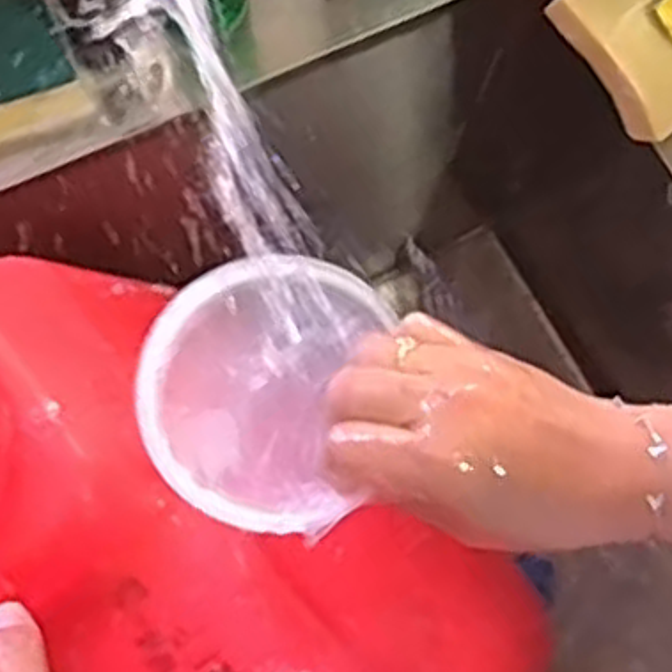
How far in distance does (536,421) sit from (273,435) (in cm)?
11.3

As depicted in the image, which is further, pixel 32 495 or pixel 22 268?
pixel 22 268

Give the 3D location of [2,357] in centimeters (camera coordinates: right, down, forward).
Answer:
(-13.6, 0.8, 48.0)

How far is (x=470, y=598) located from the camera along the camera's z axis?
0.640 metres

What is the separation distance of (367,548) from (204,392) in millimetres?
126

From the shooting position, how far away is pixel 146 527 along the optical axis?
0.478 m

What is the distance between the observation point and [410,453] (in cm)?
40.6

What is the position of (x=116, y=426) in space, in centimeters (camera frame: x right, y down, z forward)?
(-9.1, 3.8, 48.7)

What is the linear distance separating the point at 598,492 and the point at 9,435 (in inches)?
9.25

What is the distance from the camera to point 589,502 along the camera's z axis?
1.357 ft

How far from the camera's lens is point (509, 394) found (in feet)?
1.384

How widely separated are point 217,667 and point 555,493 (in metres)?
0.161

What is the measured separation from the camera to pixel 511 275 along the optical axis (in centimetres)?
98.9

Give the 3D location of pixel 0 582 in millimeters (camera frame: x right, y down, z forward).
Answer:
(-132, 98, 471)

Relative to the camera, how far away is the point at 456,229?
3.313 feet

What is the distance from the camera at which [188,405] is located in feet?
1.539

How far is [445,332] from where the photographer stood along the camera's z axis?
44.3 centimetres

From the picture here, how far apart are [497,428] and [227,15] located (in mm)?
364

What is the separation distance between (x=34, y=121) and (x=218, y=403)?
0.269m
